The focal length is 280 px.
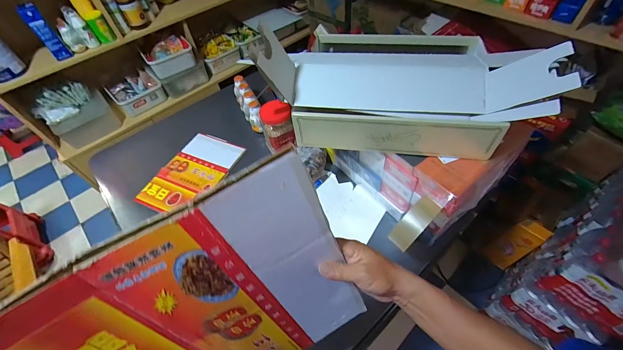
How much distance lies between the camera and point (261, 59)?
0.493 meters

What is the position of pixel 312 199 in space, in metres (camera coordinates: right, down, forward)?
(0.001, 0.026, 0.296)

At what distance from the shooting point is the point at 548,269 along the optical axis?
0.923 metres

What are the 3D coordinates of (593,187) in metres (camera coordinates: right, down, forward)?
(1.013, 0.046, 1.004)

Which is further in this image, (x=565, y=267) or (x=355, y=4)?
(x=355, y=4)

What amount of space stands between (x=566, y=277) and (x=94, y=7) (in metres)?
1.959

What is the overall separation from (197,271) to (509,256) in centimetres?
151.6

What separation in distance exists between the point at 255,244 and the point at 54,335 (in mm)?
189

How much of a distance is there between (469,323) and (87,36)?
1607 mm

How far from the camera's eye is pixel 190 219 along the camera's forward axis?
243 mm

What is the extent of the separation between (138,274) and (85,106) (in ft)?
4.713

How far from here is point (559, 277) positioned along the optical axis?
2.794ft

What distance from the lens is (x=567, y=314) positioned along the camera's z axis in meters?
0.943

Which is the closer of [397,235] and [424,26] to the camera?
[397,235]

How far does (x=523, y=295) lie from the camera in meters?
1.002

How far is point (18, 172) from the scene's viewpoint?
6.448ft

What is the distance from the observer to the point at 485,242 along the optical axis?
1468 mm

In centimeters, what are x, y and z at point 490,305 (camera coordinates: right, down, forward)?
(74.1, 53.9, 115.7)

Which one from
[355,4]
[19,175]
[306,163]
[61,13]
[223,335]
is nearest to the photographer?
[223,335]

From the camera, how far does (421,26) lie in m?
1.157

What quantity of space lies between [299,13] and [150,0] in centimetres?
84.2

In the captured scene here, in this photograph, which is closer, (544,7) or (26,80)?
(544,7)

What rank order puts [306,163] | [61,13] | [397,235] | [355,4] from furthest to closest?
[355,4], [61,13], [306,163], [397,235]
